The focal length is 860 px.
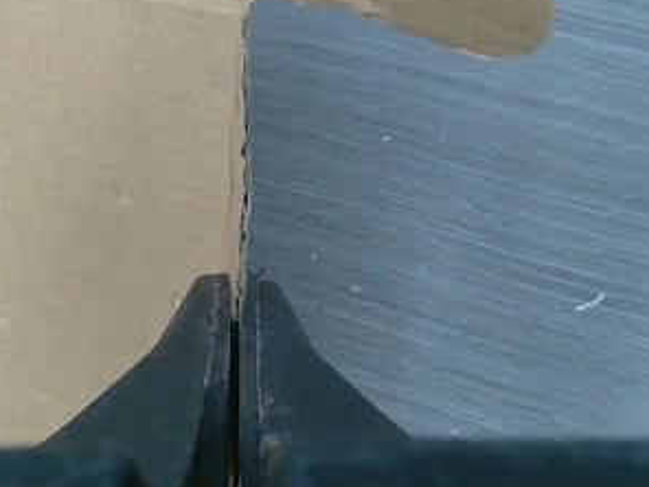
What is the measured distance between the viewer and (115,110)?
0.17 meters

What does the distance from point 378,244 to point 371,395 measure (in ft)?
0.20

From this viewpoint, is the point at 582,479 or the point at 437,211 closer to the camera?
the point at 582,479

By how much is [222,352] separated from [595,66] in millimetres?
294

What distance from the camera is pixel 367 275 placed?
1.142 ft

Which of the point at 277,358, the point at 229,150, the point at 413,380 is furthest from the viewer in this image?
the point at 413,380

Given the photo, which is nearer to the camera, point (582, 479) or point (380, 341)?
point (582, 479)

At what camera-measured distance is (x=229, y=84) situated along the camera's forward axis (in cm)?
15.5

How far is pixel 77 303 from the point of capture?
193mm

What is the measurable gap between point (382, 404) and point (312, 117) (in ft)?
0.40

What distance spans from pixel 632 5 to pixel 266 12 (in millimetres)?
155

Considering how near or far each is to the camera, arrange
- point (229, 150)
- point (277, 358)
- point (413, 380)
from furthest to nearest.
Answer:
point (413, 380)
point (229, 150)
point (277, 358)

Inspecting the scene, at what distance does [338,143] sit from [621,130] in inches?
4.45

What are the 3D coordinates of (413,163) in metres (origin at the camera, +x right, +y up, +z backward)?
(0.036, 0.033, -0.357)

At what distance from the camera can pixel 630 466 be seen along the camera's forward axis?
3.6cm

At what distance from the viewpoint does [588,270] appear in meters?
0.34

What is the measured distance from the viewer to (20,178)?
0.599 feet

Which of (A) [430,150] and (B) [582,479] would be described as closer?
(B) [582,479]

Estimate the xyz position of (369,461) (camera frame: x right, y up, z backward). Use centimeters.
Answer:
(0.2, -0.9, -3.5)

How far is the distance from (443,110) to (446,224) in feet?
0.16

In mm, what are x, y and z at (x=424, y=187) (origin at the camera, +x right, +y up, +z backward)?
(40, 23, -355)

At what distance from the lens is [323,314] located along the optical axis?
34.5 centimetres

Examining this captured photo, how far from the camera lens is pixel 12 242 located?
19.2 cm
